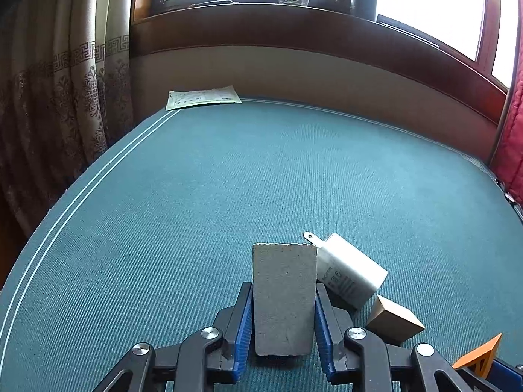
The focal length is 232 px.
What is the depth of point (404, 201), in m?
0.23
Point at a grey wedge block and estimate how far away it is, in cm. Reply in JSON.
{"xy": [284, 297], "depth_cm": 10.3}
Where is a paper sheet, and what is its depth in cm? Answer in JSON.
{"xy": [202, 96], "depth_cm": 38.5}
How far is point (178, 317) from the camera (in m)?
0.12
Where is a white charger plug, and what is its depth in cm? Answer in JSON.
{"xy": [351, 270], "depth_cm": 12.5}
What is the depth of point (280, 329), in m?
0.10
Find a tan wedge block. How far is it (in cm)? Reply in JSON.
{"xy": [394, 321], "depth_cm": 11.4}
